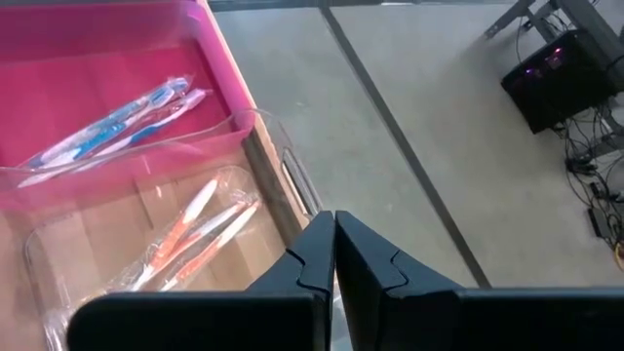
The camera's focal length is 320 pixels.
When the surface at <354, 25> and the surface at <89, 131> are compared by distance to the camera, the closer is the surface at <89, 131>.
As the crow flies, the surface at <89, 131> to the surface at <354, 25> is 1.86m.
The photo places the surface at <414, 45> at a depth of 2.06m.
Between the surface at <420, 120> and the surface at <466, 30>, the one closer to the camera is the surface at <420, 120>.
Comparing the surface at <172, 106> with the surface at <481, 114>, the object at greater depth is the surface at <481, 114>.
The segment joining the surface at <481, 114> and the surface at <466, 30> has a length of 0.77m.
